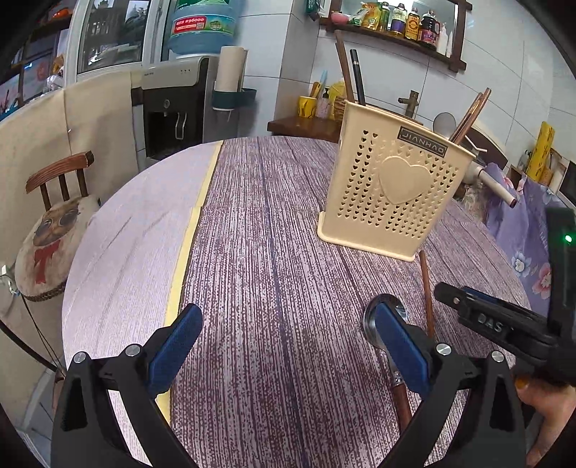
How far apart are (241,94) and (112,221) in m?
0.616

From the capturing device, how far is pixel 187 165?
0.359 m

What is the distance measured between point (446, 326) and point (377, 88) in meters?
1.149

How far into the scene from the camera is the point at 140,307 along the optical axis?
0.152m

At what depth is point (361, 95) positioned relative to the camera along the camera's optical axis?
174mm

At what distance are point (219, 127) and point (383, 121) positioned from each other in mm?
741

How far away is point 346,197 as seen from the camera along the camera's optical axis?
0.713ft

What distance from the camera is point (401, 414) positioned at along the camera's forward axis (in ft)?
0.368

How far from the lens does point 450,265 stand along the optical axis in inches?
10.18

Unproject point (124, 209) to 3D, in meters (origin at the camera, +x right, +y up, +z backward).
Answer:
(-0.227, 0.045, -0.241)

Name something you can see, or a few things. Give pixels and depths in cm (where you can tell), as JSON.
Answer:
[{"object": "round table", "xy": [270, 252], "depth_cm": 22.8}, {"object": "chair", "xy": [50, 230]}, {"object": "cream perforated utensil holder", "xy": [391, 187], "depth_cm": 19.7}]

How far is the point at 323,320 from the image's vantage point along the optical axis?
17.6 cm

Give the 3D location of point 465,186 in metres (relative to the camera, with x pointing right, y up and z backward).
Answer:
(0.666, 0.209, -0.614)

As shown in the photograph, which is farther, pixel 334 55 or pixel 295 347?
pixel 334 55

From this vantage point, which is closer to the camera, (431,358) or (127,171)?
(431,358)

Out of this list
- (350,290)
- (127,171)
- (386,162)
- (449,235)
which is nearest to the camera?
(386,162)

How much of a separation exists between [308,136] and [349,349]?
733 millimetres

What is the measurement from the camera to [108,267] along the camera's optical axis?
0.562 feet
